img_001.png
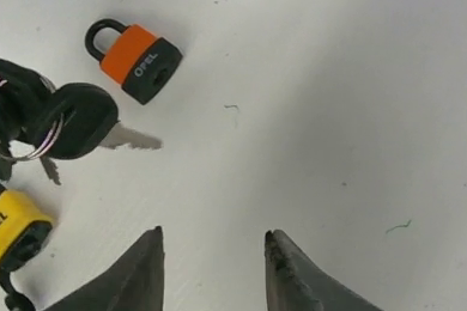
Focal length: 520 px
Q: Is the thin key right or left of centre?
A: Left.
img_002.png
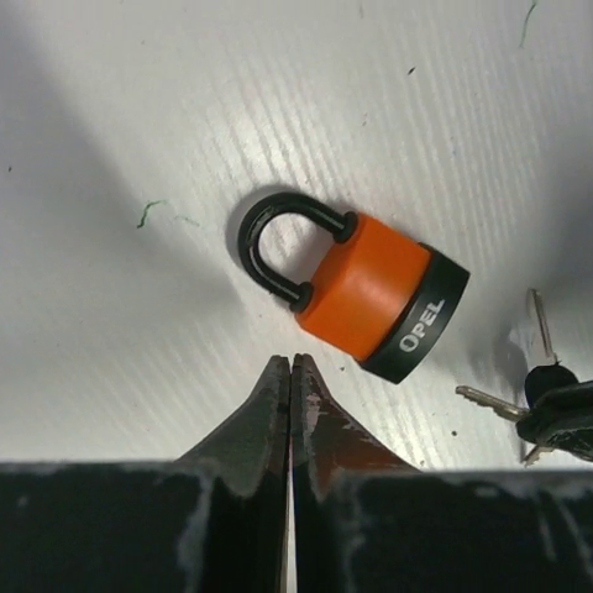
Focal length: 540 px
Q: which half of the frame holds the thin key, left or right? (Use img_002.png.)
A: Right.
